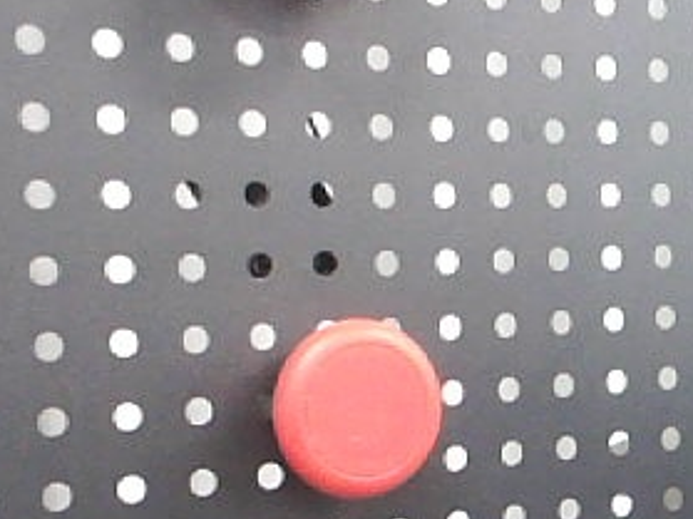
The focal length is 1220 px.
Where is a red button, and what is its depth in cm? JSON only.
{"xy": [356, 403], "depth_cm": 26.1}
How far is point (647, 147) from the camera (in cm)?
31.3
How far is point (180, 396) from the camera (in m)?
0.269
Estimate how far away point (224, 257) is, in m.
0.269
